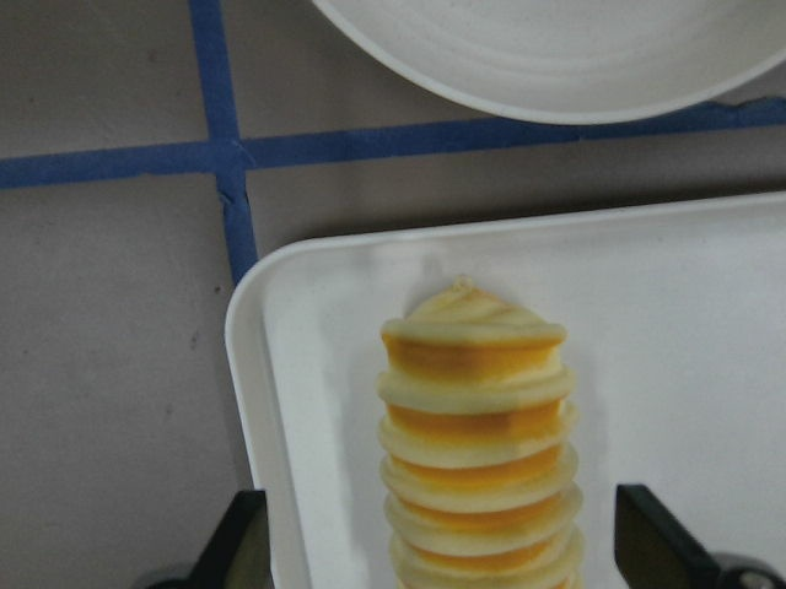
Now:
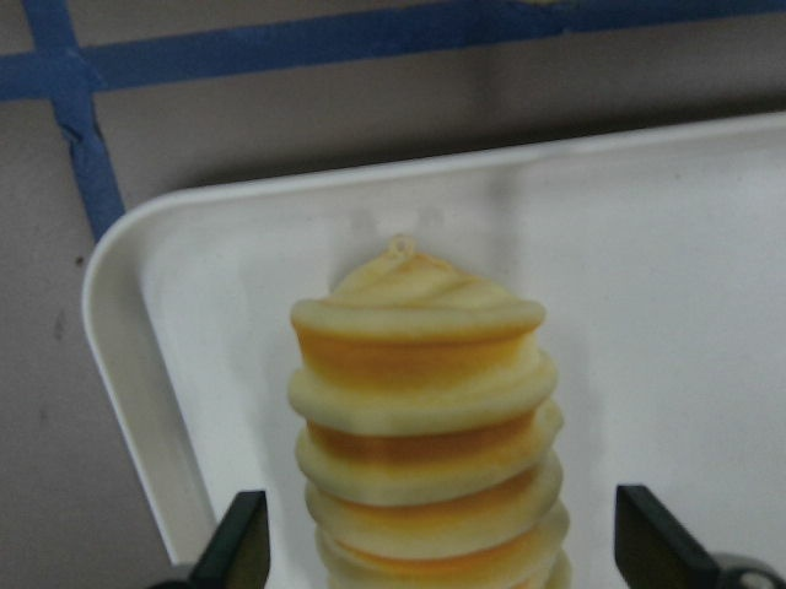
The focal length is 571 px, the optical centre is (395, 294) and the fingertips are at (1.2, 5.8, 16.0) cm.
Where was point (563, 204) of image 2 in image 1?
[578, 256]
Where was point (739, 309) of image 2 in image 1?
[709, 338]
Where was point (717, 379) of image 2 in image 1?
[696, 392]
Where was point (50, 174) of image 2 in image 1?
[206, 226]
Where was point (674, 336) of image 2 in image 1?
[661, 357]
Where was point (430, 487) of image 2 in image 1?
[483, 453]
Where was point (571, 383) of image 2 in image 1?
[584, 390]
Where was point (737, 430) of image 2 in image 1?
[713, 434]
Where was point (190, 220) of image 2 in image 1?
[308, 262]
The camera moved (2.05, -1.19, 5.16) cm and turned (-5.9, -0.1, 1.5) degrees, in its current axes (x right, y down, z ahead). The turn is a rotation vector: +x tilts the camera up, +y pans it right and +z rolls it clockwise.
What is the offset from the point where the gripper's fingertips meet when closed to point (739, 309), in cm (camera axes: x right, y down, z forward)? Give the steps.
Match in image 1: (709, 338)
Lens distortion: small
Corrected for the turn = (709, 338) rotated by (5.9, 0.1, -1.5) degrees = (710, 271)
Disparity in y = 271 − 309 = -38 px
Pixels from centre = 271 − 294 = -23 px
Depth = (focal length × move down − pixels from centre × move ahead) / disparity = (571 × (-1.19) − (-23) × 5.16) / (-38) = (-679.49 − (-118.68)) / (-38) = -560.81 / (-38) = 14.8 cm
Right of the camera = (x − centre x) × depth / focal length = (739 − 395) × 14.8 / 571 = 8.9 cm
Down from the camera = (y − centre y) × depth / focal length = (309 − 294) × 14.8 / 571 = 0.4 cm
From the fingertips = (right, down, depth) − fingertips = (8.9, 0.4, 14.8) − (1.2, 5.8, 16.0) = (7.7, -5.4, -1.2) cm
Between the fingers? no
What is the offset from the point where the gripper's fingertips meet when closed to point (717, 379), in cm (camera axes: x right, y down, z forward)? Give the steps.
Match in image 1: (696, 392)
Lens distortion: small
Corrected for the turn = (696, 392) rotated by (5.9, 0.1, -1.5) degrees = (695, 325)
Disparity in y = 325 − 379 = -54 px
Pixels from centre = 325 − 294 = 31 px
Depth = (focal length × move down − pixels from centre × move ahead) / disparity = (571 × (-1.19) − 31 × 5.16) / (-54) = (-679.49 − 159.96) / (-54) = -839.45 / (-54) = 15.5 cm
Right of the camera = (x − centre x) × depth / focal length = (717 − 395) × 15.5 / 571 = 8.7 cm
Down from the camera = (y − centre y) × depth / focal length = (379 − 294) × 15.5 / 571 = 2.3 cm
From the fingertips = (right, down, depth) − fingertips = (8.7, 2.3, 15.5) − (1.2, 5.8, 16.0) = (7.5, -3.5, -0.5) cm
Between the fingers? no
